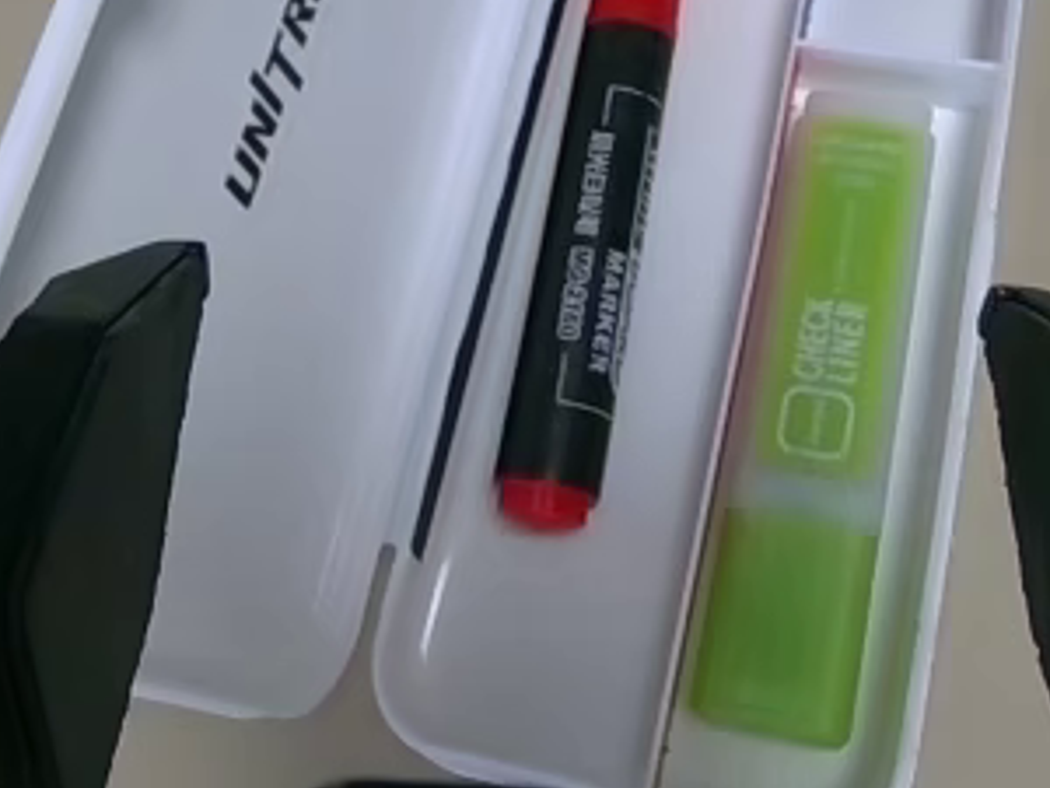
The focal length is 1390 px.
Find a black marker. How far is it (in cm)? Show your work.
Location: (600, 194)
Opposite edges: (550, 204), (643, 221)
Apparent span = √((643 - 550)² + (221 - 204)²) = 95 px
Actual span ≈ 1.7 cm
Distance from the camera = focal length × actual span / apparent span = 1390 × 1.7 / 95 = 24.9 cm
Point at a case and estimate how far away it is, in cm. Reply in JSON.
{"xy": [306, 54], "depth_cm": 22.9}
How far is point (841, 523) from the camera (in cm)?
22.4
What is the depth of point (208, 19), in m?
0.211
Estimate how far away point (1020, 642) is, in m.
0.220
